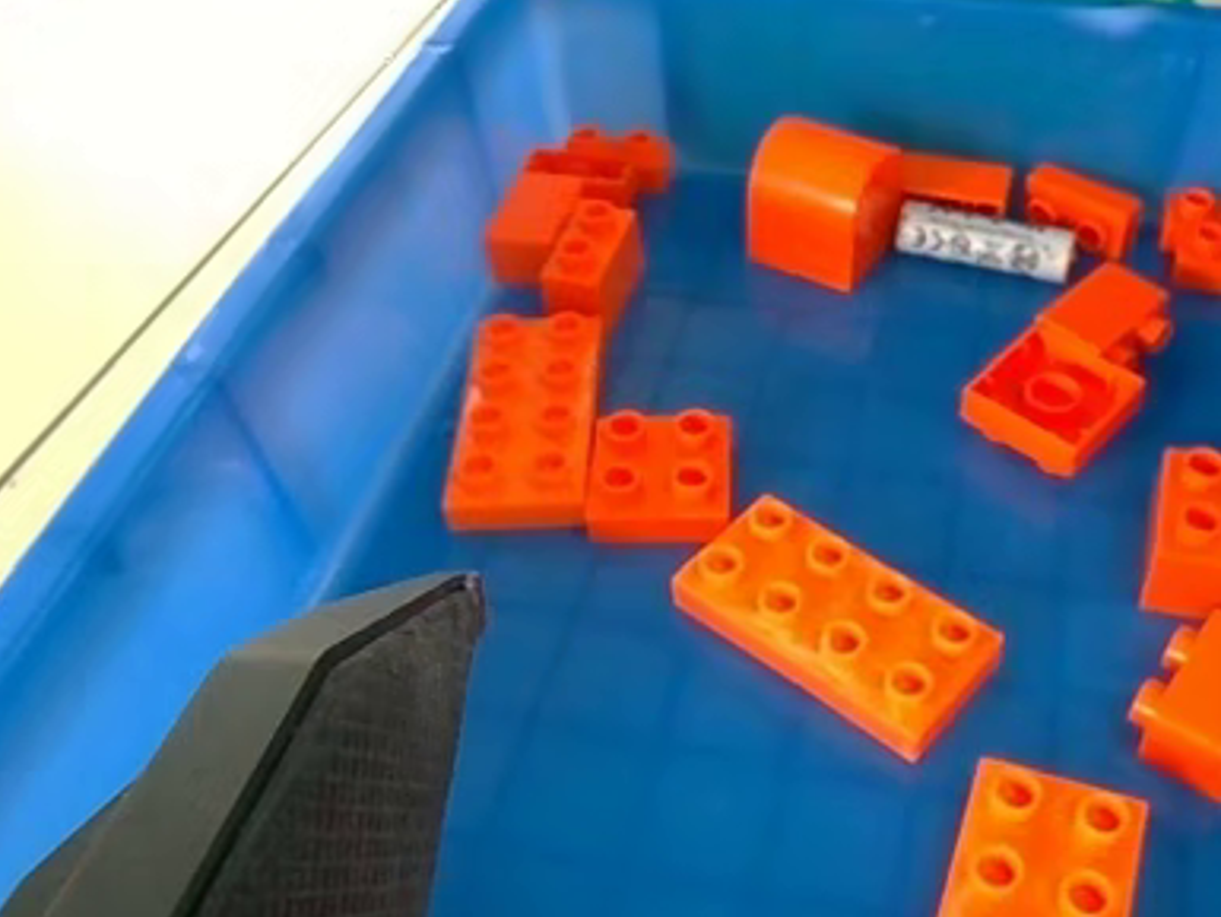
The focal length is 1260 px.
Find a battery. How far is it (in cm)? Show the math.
Pixel: (981, 242)
Edges: (897, 226), (1072, 259)
Span in the image = sqrt((1072 - 897)^2 + (259 - 226)^2) = 178 px
Real span ≈ 4.4 cm
Distance from the camera = focal length * real span / span in the image = 1260 * 4.4 / 178 = 31.1 cm
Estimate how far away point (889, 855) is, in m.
0.21
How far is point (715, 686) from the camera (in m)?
0.24
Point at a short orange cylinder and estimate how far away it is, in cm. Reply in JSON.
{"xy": [822, 191], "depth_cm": 30.2}
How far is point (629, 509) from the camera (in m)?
0.26
